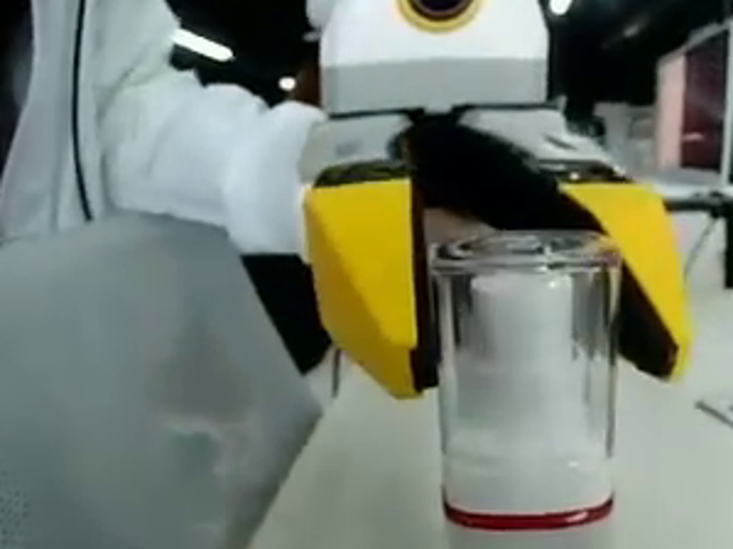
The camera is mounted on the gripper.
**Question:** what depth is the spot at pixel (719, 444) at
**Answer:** The depth is 22.5 cm.

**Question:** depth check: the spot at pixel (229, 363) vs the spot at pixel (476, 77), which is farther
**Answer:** Looks like the spot at pixel (229, 363).

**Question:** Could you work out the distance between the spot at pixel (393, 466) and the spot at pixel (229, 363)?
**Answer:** Roughly 12.8 cm in a straight line.

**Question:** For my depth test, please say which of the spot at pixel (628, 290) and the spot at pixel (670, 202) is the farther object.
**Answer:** It's the spot at pixel (670, 202).

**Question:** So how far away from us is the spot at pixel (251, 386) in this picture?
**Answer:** It's about 33.7 cm away.

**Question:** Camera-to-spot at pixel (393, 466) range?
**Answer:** Somewhere near 27.8 cm.

